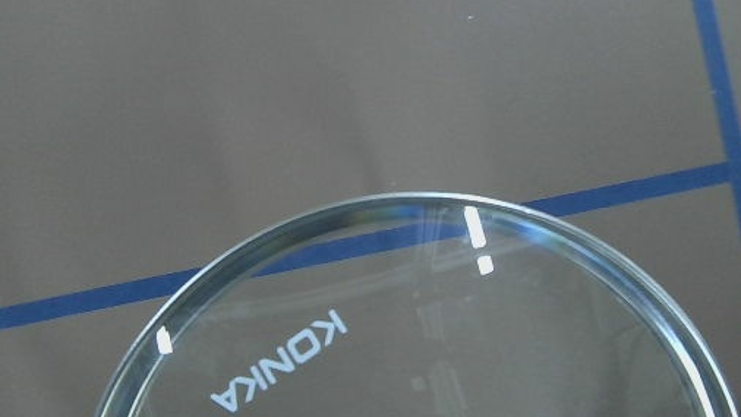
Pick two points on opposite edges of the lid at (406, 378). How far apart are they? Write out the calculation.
Real size ≈ 17.5 cm
Edges: (114, 378), (719, 378)
Size in the image = 719 - 114 = 605 px
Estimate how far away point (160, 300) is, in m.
0.325
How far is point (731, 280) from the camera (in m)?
0.335
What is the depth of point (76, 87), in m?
0.320
